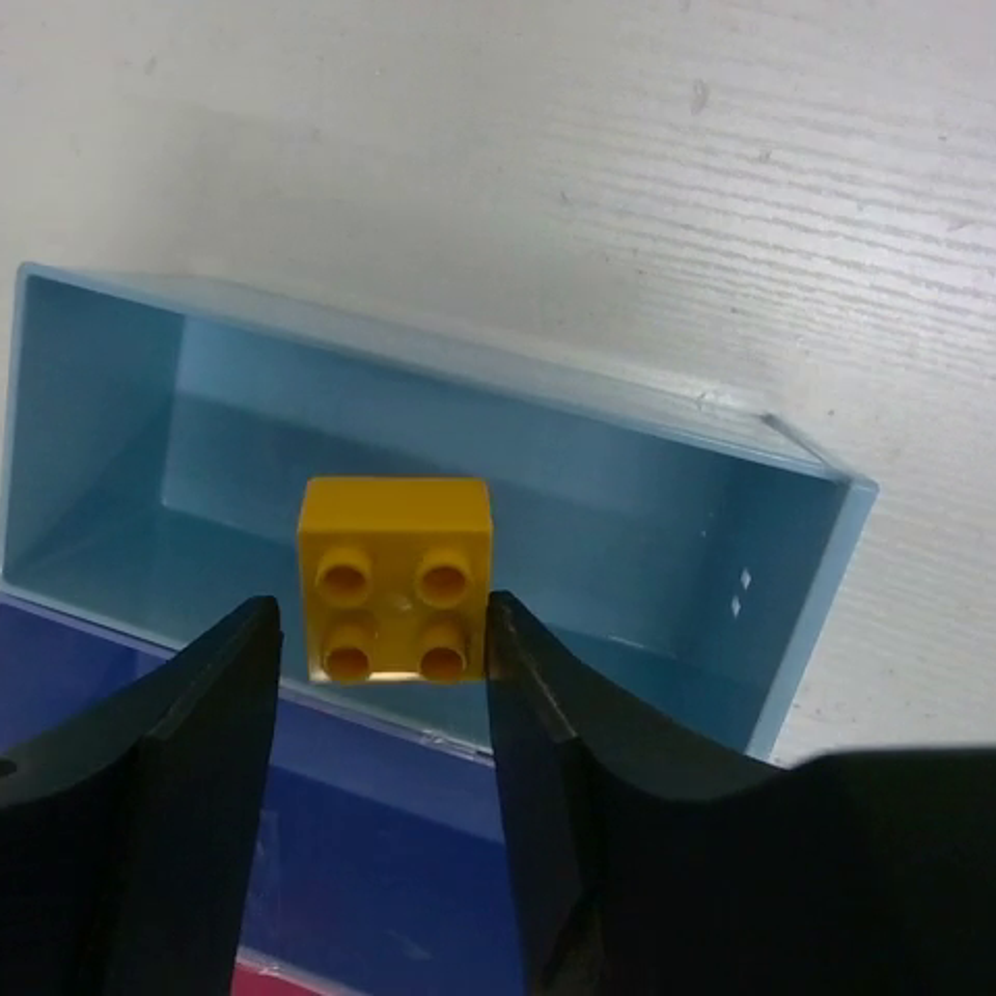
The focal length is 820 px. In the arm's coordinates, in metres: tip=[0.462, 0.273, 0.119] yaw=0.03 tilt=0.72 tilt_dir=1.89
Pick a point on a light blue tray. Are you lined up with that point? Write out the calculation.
Light blue tray: pixel (681, 538)
Spot straight below the gripper: (382, 609)
Gap right in the image ≈ 0.057 m
Gap up in the image ≈ -0.004 m
Image right, in the arm's axes = (cos(yaw), sin(yaw)) = (cos(0.03), sin(0.03)) = (1.000, 0.030)
Image up, in the arm's axes = (-sin(yaw), cos(yaw)) = (-0.030, 1.000)
Move = gap right · image right + gap up · image up = 0.057 · (1.000, 0.030) + (-0.004) · (-0.030, 1.000) = (0.057, -0.002) m
New position = tip + move = (0.462, 0.273) + (0.057, -0.002) = (0.519, 0.271) m
Distance to move = √(0.057² + (-0.002)²) = 0.057 m
Lined up (within 0.02 m)? 0.057 ≥ 0.02, so no
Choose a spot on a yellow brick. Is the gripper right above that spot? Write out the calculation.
Yellow brick: pixel (395, 548)
Spot straight below the gripper: (382, 609)
Gap right in the image ≈ 0.005 m
Gap up in the image ≈ 0.014 m
Image right, in the arm's axes = (cos(yaw), sin(yaw)) = (cos(0.03), sin(0.03)) = (1.000, 0.030)
Image up, in the arm's axes = (-sin(yaw), cos(yaw)) = (-0.030, 1.000)
Move = gap right · image right + gap up · image up = 0.005 · (1.000, 0.030) + 0.014 · (-0.030, 1.000) = (0.005, 0.014) m
New position = tip + move = (0.462, 0.273) + (0.005, 0.014) = (0.467, 0.287) m
Distance to move = √(0.005² + 0.014²) = 0.015 m
Lined up (within 0.02 m)? 0.015 < 0.02, so yes
